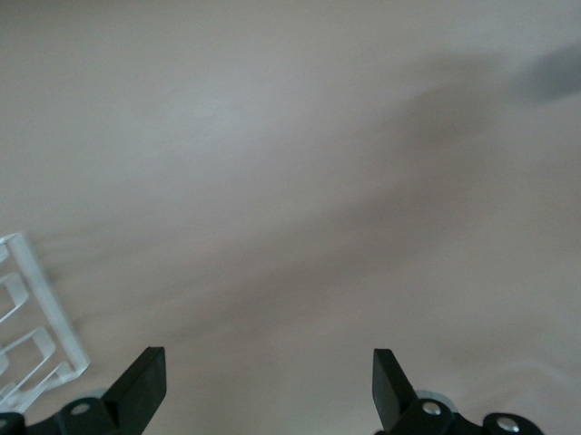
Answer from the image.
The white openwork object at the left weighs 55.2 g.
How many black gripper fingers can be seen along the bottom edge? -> There are two black gripper fingers.
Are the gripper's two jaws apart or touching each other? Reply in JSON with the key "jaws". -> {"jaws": "apart"}
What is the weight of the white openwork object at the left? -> The white openwork object weighs 55.2 g.
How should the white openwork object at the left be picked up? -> Grip it gently by one of its straight outer bars, taking care not to bend or snag the thinner inner pieces.
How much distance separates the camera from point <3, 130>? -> 47.7 centimeters
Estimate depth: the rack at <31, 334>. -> 52.0 centimeters
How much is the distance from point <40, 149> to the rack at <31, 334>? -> 27.4 centimeters
